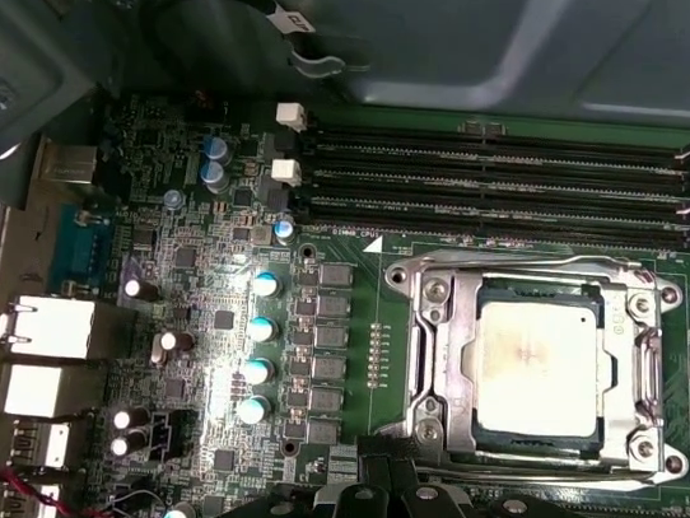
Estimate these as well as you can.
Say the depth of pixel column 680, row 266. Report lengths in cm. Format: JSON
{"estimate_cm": 17.3}
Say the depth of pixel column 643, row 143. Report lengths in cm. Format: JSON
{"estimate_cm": 17.9}
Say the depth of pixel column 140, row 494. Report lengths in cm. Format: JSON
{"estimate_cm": 15.8}
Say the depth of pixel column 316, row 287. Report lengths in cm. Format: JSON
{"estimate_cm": 17.5}
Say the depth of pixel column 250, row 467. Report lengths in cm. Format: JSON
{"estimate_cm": 16.6}
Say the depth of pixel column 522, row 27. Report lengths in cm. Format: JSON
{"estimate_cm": 14.3}
